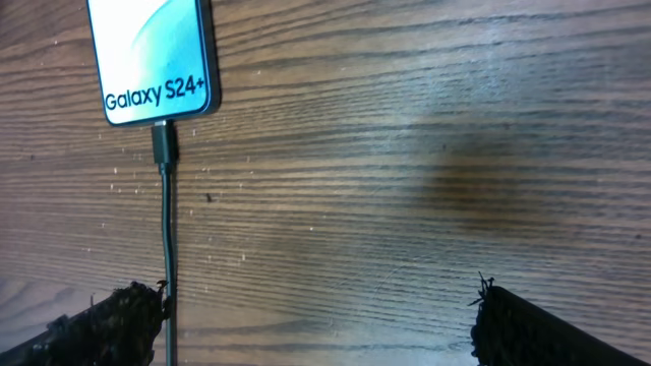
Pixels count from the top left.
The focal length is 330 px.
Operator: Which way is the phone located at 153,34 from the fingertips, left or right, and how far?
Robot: 8.5 centimetres left.
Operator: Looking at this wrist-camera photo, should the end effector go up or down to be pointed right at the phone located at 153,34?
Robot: Up.
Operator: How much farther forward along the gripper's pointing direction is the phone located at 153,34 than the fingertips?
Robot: About 10.7 centimetres.
